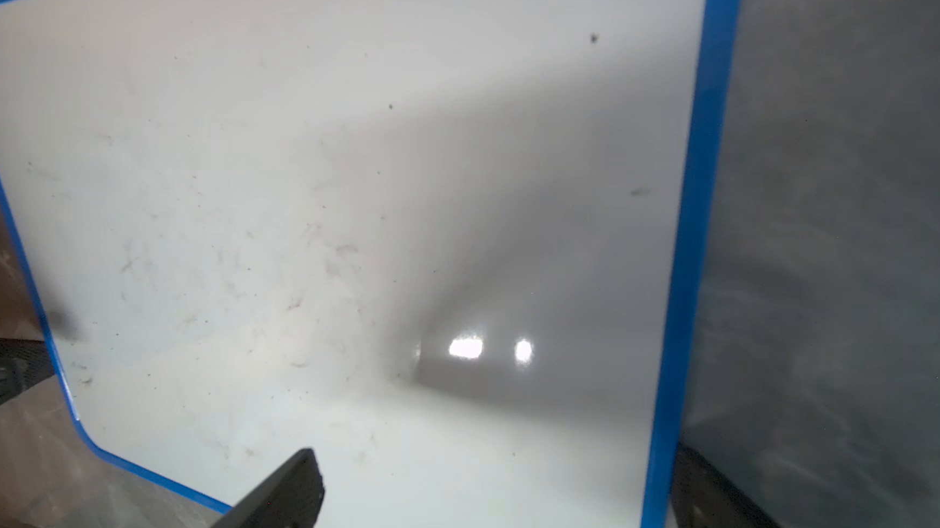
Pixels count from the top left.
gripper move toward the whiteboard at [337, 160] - left by 48 millimeters, then up by 65 millimeters, then forward by 47 millimeters
